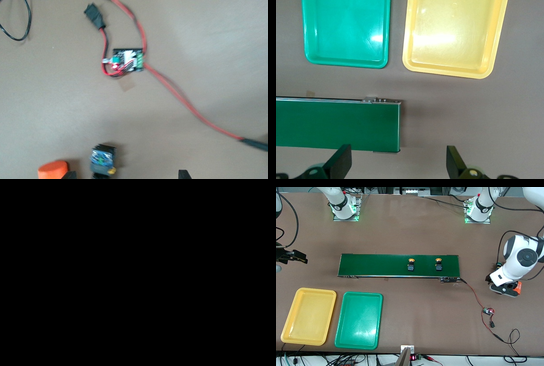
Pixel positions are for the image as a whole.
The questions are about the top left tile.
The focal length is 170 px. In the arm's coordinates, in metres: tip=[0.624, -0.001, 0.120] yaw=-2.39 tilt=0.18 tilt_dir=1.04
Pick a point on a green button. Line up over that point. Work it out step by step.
Green button: pixel (101, 171)
Where the gripper would land: (146, 135)
Error right in the image ~ -0.070 m
Error up in the image ~ -0.053 m
Image right, in the arm's axes = (cos(yaw), sin(yaw)) = (cos(-2.39), sin(-2.39)) = (-0.731, -0.683)
Image up, in the arm's axes = (-sin(yaw), cos(yaw)) = (0.683, -0.731)
Move = error right * image right + error up * image up = -0.070 * (-0.731, -0.683) + (-0.053) * (0.683, -0.731) = (0.015, 0.087) m
New position = tip + move = (0.624, -0.001) + (0.015, 0.087) = (0.639, 0.086) m
Distance to move = sqrt(0.015**2 + 0.087**2) = 0.088 m
Lined up to begin with (within 0.02 m)? 0.088 >= 0.02, so no
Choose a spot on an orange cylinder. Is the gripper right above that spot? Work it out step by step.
Orange cylinder: pixel (52, 174)
Where the gripper would land: (146, 135)
Error right in the image ~ -0.152 m
Error up in the image ~ -0.059 m
Image right, in the arm's axes = (cos(yaw), sin(yaw)) = (cos(-2.39), sin(-2.39)) = (-0.731, -0.683)
Image up, in the arm's axes = (-sin(yaw), cos(yaw)) = (0.683, -0.731)
Move = error right * image right + error up * image up = -0.152 * (-0.731, -0.683) + (-0.059) * (0.683, -0.731) = (0.071, 0.147) m
New position = tip + move = (0.624, -0.001) + (0.071, 0.147) = (0.695, 0.146) m
Distance to move = sqrt(0.071**2 + 0.147**2) = 0.163 m
Lined up (within 0.02 m)? 0.163 >= 0.02, so no
